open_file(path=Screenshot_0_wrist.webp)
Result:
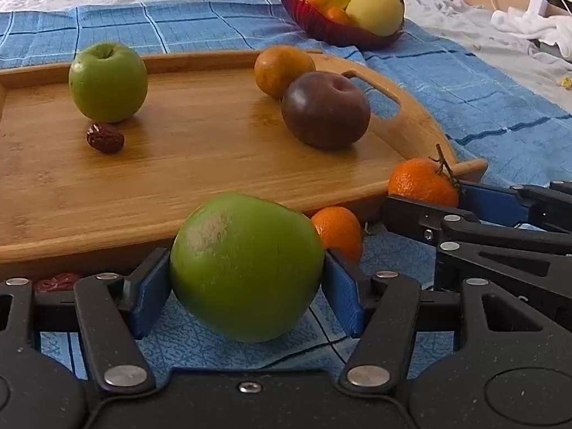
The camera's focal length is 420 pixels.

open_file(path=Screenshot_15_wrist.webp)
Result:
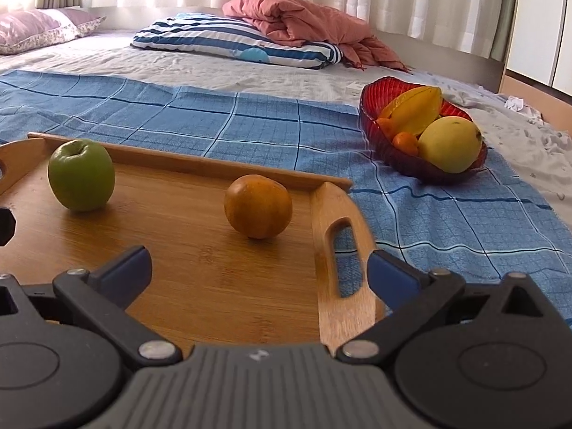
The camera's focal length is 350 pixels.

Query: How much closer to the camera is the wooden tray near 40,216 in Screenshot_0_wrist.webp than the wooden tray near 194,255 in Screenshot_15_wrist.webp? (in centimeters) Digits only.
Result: 4.1
